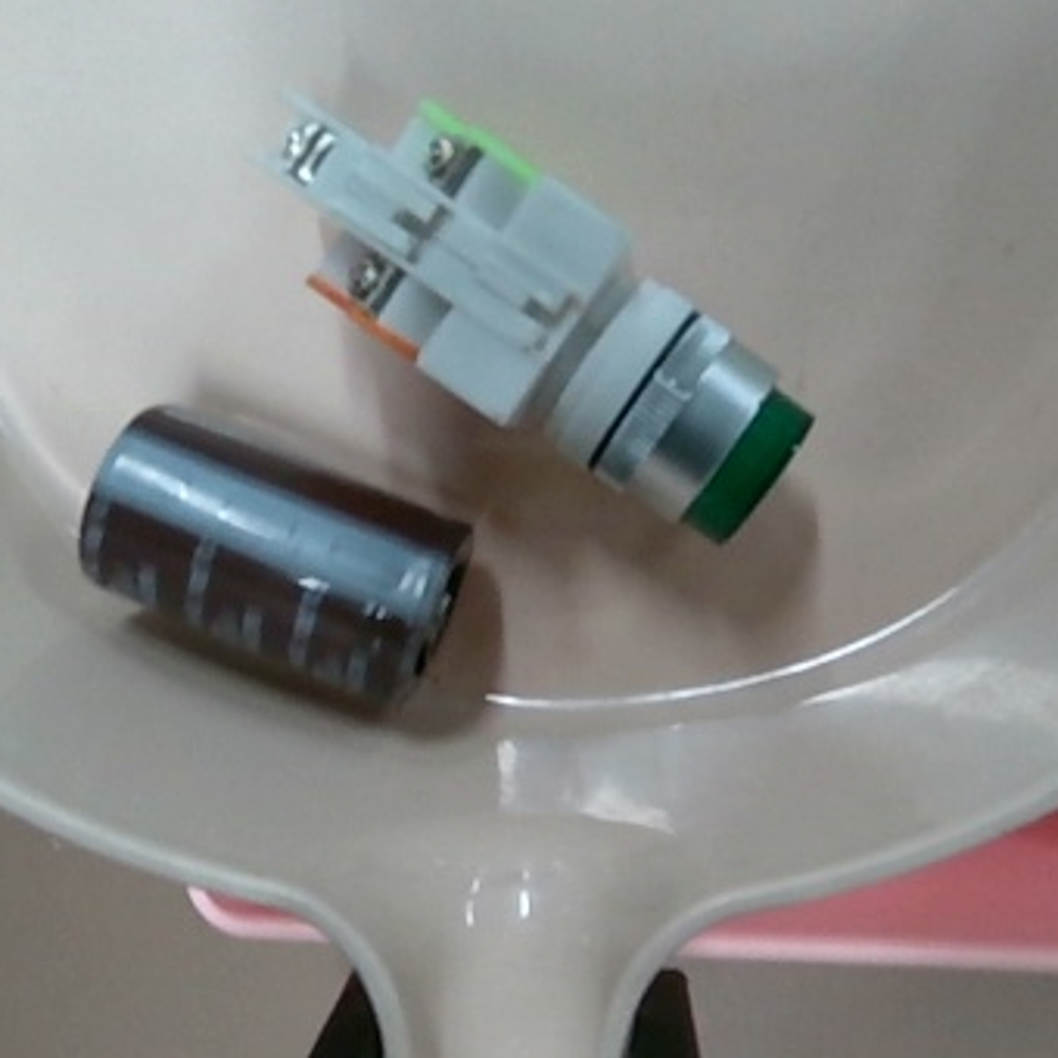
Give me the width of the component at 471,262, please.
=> 3.7 centimeters
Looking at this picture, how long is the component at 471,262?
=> 9.6 centimeters
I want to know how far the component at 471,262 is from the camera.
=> 19.2 centimeters
